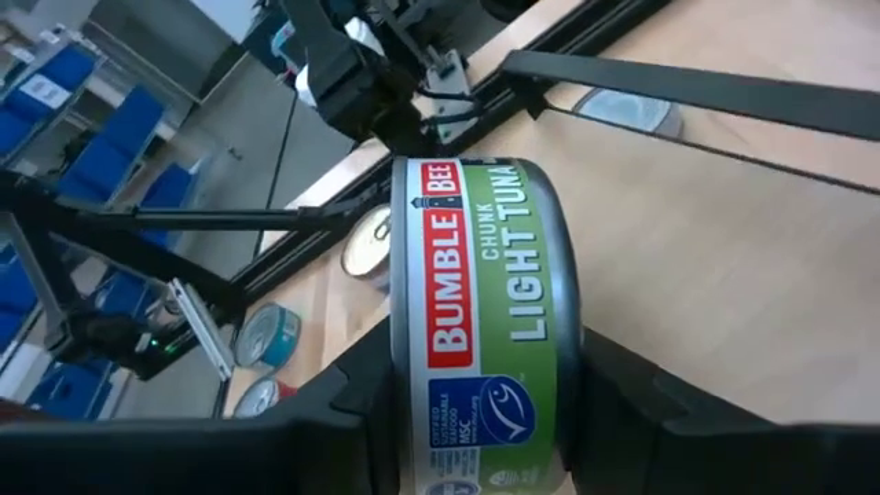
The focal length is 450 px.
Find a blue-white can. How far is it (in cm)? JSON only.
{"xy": [270, 332], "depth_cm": 51.3}
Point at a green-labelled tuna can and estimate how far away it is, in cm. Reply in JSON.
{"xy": [484, 274], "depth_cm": 8.2}
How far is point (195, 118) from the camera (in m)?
4.66
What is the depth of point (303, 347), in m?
0.51
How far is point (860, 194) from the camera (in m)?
0.24
